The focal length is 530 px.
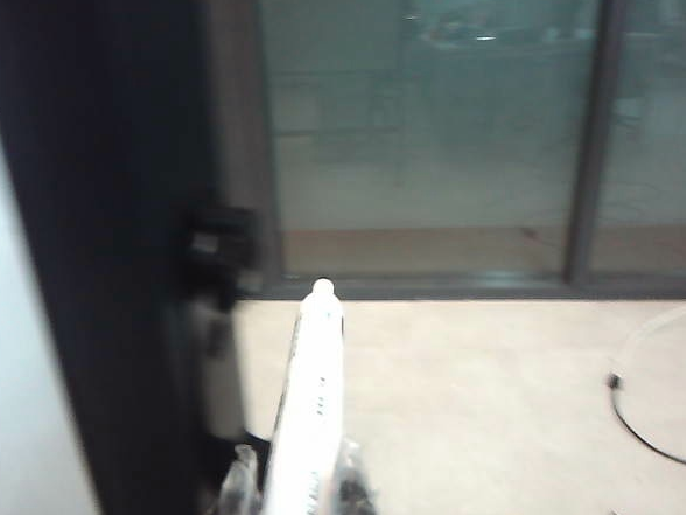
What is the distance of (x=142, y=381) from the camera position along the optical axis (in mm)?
109

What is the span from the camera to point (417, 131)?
1.649 meters

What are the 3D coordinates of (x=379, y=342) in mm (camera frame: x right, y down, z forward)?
(115, 267, 1659)

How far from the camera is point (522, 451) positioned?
4.062 ft

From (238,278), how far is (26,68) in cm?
5.3

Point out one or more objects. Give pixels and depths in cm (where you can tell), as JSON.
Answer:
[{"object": "thin cable", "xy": [646, 443]}, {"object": "glass wall", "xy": [432, 113]}, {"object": "pen", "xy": [309, 406], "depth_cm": 11.2}, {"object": "whiteboard", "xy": [0, 371]}]

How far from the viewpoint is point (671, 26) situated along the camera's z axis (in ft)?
4.873

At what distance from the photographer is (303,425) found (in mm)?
107

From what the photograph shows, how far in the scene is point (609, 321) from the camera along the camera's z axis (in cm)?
175.6

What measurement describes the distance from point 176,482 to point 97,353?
3.7 cm

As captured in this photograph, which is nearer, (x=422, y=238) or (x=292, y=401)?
(x=292, y=401)

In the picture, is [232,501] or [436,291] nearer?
[232,501]

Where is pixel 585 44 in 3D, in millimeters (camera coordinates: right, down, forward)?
(690, -606, 1527)

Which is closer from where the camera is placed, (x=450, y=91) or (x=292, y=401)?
(x=292, y=401)

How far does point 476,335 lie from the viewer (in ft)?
5.517

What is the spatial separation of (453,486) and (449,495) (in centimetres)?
2.5

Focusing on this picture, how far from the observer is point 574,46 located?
1.530 meters

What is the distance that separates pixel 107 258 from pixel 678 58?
1830 millimetres
